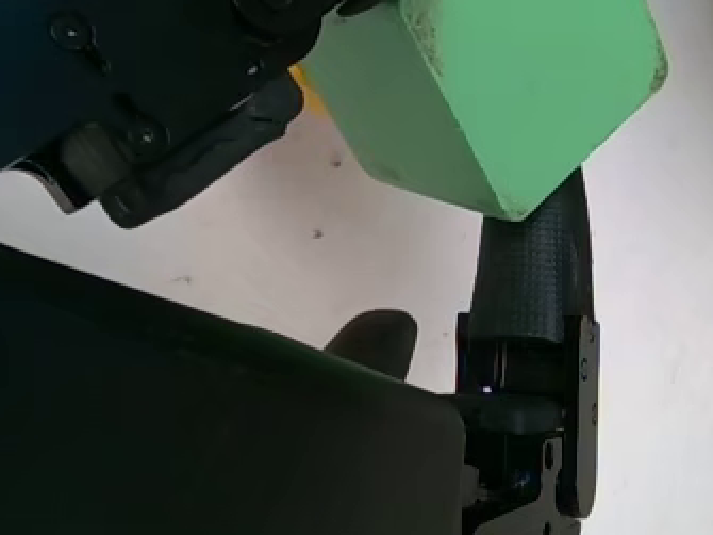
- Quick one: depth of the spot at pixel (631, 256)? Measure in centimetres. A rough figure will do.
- Roughly 37 cm
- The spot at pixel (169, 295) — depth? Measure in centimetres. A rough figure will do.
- Roughly 27 cm
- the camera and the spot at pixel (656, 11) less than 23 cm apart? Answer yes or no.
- No
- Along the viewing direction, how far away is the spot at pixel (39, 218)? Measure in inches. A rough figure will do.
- Roughly 10 in
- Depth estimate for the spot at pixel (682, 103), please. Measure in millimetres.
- Roughly 361 mm
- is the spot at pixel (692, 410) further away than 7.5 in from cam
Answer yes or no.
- Yes
